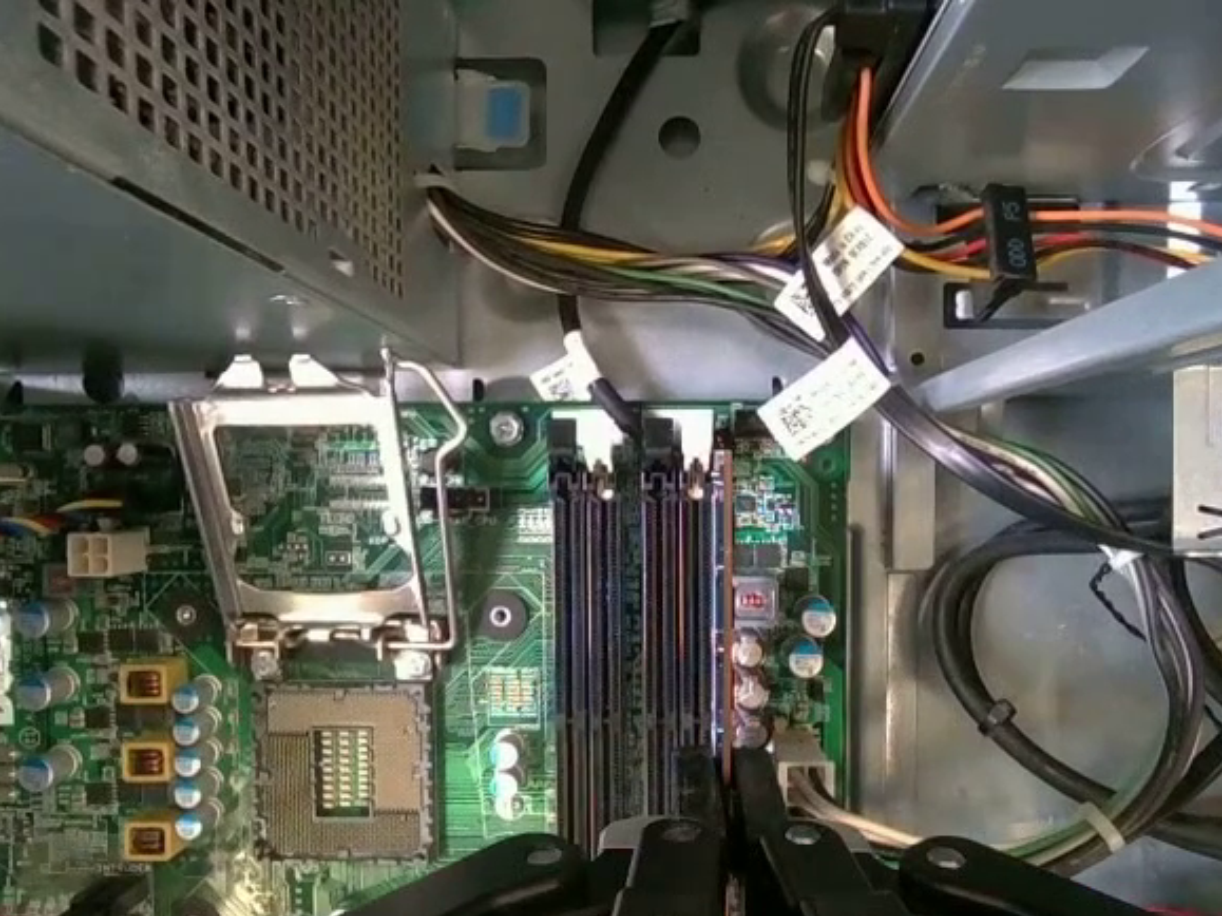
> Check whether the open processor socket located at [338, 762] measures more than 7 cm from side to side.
No
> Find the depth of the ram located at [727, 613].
18.6 cm
